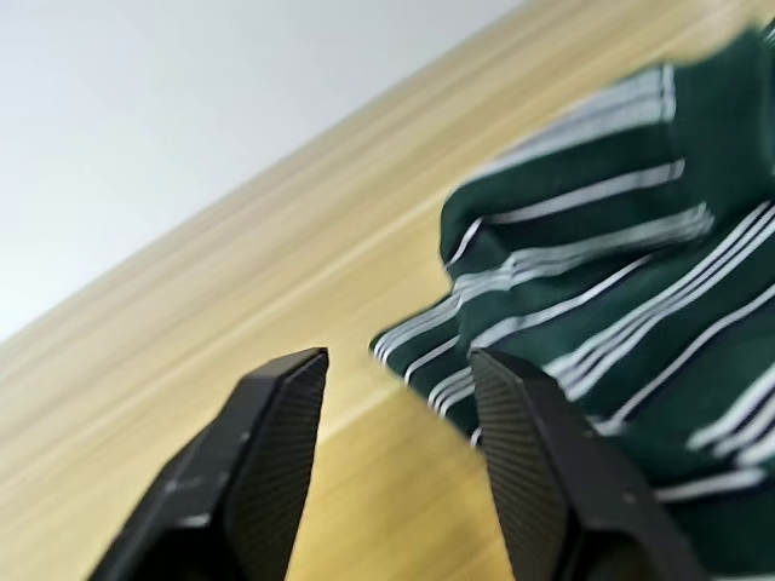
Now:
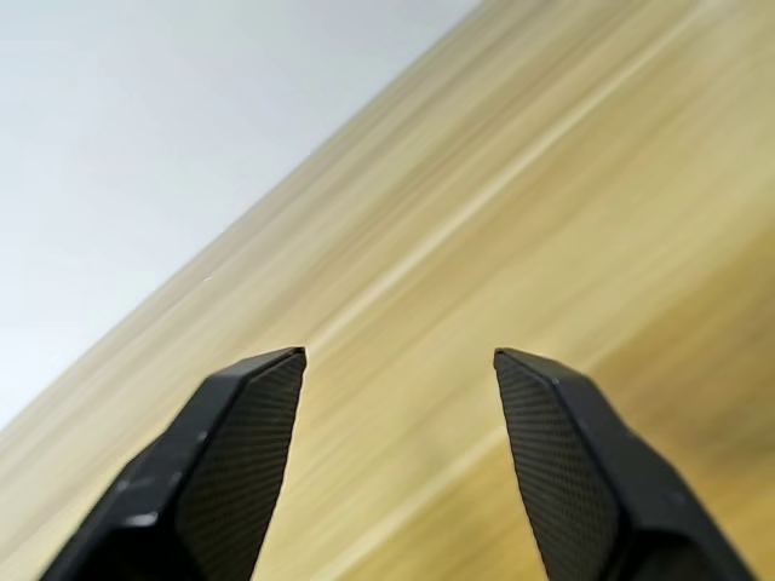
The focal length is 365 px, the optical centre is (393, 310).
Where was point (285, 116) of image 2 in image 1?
[327, 62]
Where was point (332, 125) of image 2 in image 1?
[370, 79]
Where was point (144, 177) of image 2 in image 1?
[183, 98]
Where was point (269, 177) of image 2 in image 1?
[302, 120]
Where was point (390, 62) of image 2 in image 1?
[433, 27]
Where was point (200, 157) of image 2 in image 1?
[240, 88]
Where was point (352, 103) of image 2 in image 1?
[392, 61]
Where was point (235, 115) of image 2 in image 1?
[280, 52]
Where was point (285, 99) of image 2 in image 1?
[329, 45]
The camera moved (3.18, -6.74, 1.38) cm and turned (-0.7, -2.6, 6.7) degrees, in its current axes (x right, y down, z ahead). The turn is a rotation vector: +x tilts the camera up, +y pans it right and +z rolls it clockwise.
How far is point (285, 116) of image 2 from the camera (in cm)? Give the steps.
Match in image 1: (327, 62)
Lens distortion: small
Corrected for the turn = (327, 62) rotated by (0.7, 2.6, -6.7) degrees = (315, 66)
Shift in y = 66 - 116 = -50 px
Pixels from centre = 66 - 310 = -244 px
Depth = (focal length * move down - pixels from centre * move ahead) / shift = (365 * (-6.74) - (-244) * 1.38) / (-50) = (-2460.1 - (-336.72)) / (-50) = -2123.38 / (-50) = 42.5 cm
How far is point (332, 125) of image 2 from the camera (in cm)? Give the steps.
Match in image 1: (370, 79)
Lens distortion: small
Corrected for the turn = (370, 79) rotated by (0.7, 2.6, -6.7) degrees = (359, 77)
Shift in y = 77 - 125 = -48 px
Pixels from centre = 77 - 310 = -233 px
Depth = (focal length * move down - pixels from centre * move ahead) / shift = (365 * (-6.74) - (-233) * 1.38) / (-48) = (-2460.1 - (-321.54)) / (-48) = -2138.56 / (-48) = 44.6 cm
